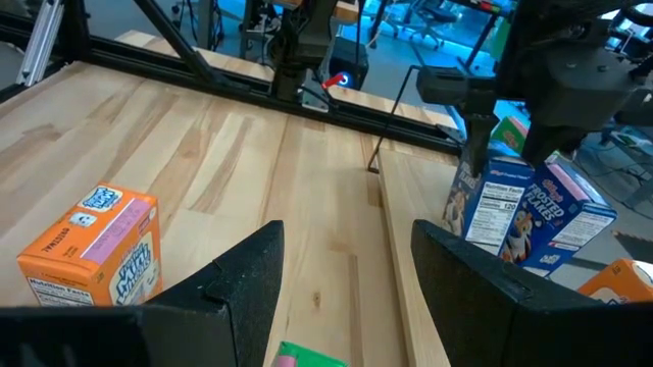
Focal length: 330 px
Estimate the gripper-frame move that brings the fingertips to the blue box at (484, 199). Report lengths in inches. 5.4 in right, then 2.7 in down, then 7.4 in forward
